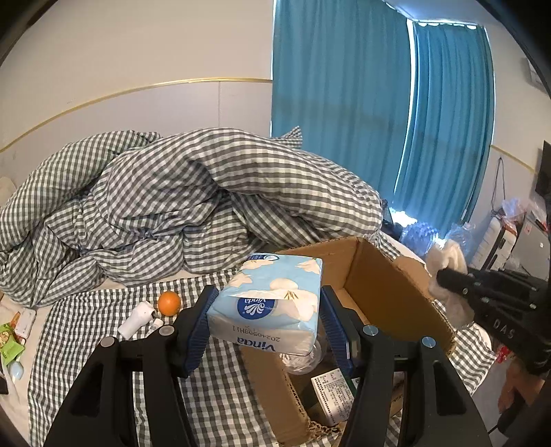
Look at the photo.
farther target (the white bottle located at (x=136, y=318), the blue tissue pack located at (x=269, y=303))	white bottle
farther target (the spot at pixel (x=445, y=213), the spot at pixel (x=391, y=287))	spot at pixel (x=445, y=213)
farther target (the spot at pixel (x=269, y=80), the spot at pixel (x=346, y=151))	spot at pixel (x=346, y=151)
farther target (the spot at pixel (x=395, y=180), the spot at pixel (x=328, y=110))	spot at pixel (x=395, y=180)
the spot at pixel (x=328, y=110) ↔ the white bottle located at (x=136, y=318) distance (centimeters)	168.1
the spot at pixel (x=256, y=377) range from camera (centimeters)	25.2
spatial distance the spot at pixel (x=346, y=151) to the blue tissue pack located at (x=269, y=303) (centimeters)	185.6
